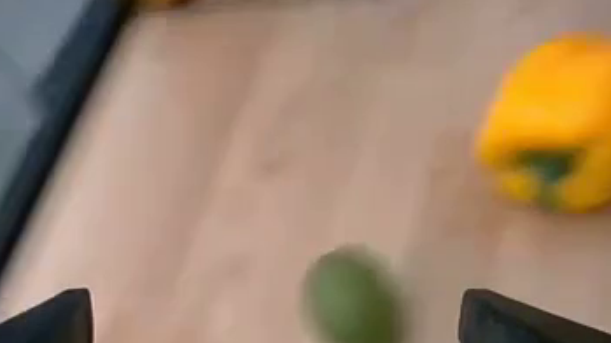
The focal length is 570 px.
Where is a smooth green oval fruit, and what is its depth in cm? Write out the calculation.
Location: (352, 305)
Edge pixels: (307, 304), (400, 304)
Span in pixels = 400 − 307 = 93 px
True span ≈ 4.7 cm
Depth = focal length × true span ÷ span in pixels = 570 × 4.7 ÷ 93 = 28.8 cm
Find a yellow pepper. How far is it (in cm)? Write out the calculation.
Location: (575, 116)
Edge pixels: (537, 204), (608, 39)
Span in pixels = √((608 − 537)² + (204 − 39)²) = 180 px
True span ≈ 8.1 cm
Depth = focal length × true span ÷ span in pixels = 570 × 8.1 ÷ 180 = 25.6 cm
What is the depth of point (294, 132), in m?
0.40
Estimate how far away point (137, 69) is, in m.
0.50
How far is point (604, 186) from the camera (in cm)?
26.3
